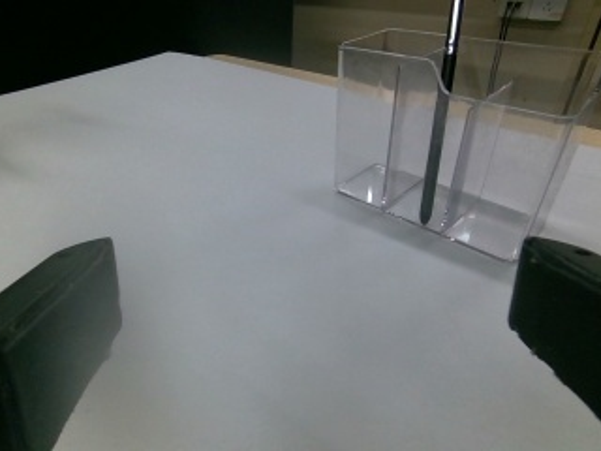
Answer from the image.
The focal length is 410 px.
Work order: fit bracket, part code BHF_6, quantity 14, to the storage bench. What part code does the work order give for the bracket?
The part code for the bracket is BHF_6.
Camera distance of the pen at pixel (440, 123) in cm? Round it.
Looks like 21cm.
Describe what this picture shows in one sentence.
A clear plastic organizer with divided compartments stands on a white tabletop with a dark, slender pen-like stick upright inside it, and two dark gripper fingers show at the left and right edges.
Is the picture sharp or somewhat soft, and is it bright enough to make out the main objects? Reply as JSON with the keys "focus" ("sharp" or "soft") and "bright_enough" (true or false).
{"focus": "soft", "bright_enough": true}
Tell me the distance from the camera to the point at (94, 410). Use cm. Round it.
The depth is 16cm.
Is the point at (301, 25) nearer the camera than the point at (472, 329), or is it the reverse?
The point at (472, 329) is nearer the lens.
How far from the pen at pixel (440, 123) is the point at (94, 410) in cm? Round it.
Straight line: 21cm.
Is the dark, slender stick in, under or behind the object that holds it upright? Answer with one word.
In
